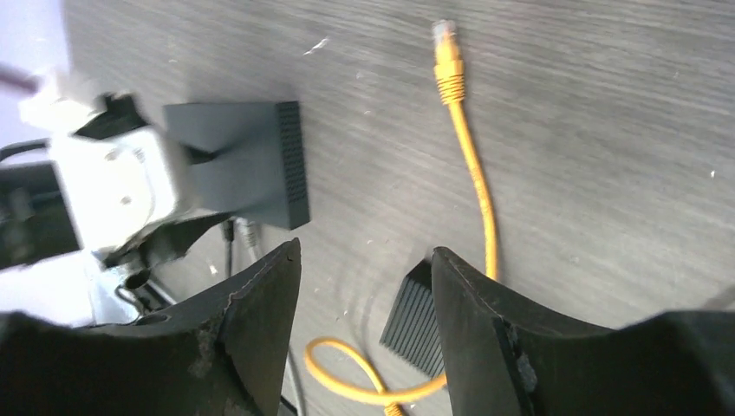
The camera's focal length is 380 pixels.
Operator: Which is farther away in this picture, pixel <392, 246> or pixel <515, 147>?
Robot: pixel <392, 246>
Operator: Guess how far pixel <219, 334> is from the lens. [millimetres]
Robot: 72
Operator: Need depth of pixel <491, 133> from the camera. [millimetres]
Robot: 211
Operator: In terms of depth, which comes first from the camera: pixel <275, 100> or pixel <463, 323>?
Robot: pixel <463, 323>
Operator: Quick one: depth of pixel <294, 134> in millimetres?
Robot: 286
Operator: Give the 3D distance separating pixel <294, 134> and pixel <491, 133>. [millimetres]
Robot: 148
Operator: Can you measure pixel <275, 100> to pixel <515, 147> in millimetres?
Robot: 190
